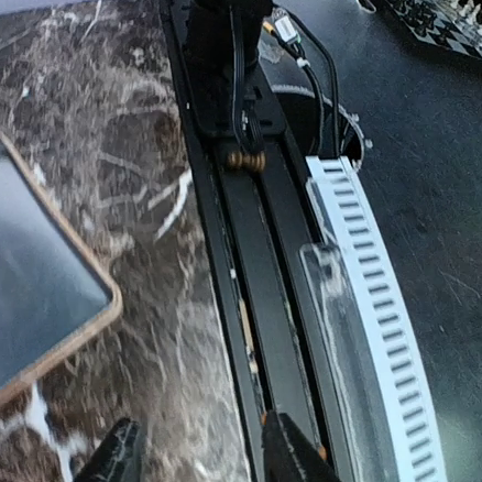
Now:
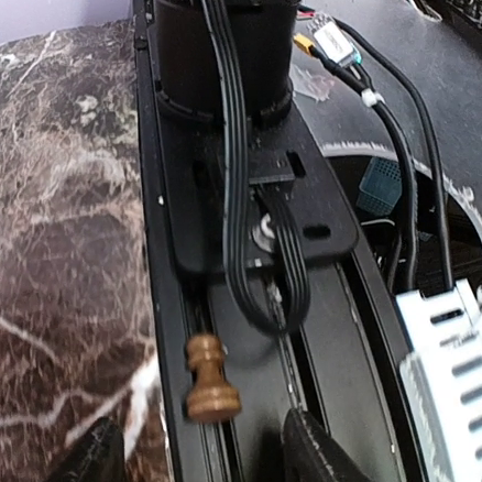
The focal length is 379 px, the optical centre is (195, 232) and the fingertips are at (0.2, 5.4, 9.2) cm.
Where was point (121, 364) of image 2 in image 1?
[174, 173]
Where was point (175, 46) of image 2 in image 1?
[201, 30]
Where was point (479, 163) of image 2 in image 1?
[367, 103]
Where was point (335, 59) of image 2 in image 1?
[285, 40]
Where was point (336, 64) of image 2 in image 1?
[285, 42]
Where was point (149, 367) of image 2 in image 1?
[187, 174]
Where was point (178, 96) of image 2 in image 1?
[198, 54]
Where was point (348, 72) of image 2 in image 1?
[291, 47]
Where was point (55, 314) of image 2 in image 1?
[138, 152]
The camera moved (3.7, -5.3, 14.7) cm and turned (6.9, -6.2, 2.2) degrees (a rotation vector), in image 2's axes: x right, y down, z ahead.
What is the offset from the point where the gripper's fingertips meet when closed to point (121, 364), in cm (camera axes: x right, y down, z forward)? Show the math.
Same point in image 1: (174, 173)
Lens distortion: small
Without the rotation = (174, 173) rotated by (-6.9, 6.2, -2.2) degrees = (214, 219)
Parallax in y = 219 - 364 = -145 px
Pixels from centre = 219 - 232 = -13 px
Depth = (focal length * move down - pixels from centre * move ahead) / parallax = (379 * (-5.3) - (-13) * 14.7) / (-145) = (-2008.7 - (-191.1)) / (-145) = -1817.6 / (-145) = 12.5 cm
Right of the camera ≈ -2.6 cm
Down from the camera ≈ 4.6 cm
Offset = (right, down, depth) - fingertips = (-2.6, 4.6, 12.5) - (0.2, 5.4, 9.2) = (-2.8, -0.8, 3.3) cm
Between the fingers? no
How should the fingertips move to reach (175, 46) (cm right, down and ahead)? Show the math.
Same point in image 1: (201, 30)
Lens distortion: large, but it has little effect on this depth
Without the rotation = (201, 30) rotated by (-6.9, 6.2, -2.2) degrees = (234, 83)
Parallax in x = 234 - 175 = 59 px
Pixels from centre = 234 - 195 = 39 px
Depth = (focal length * move right - pixels from centre * move ahead) / parallax = (379 * 3.7 - 39 * 14.7) / 59 = (1402.3 - 573.3) / 59 = 829 / 59 = 14.1 cm
Right of the camera ≈ -0.8 cm
Down from the camera ≈ -7.6 cm
Offset = (right, down, depth) - fingertips = (-0.8, -7.6, 14.1) - (0.2, 5.4, 9.2) = (-1.0, -13.0, 4.9) cm
Between the fingers? no
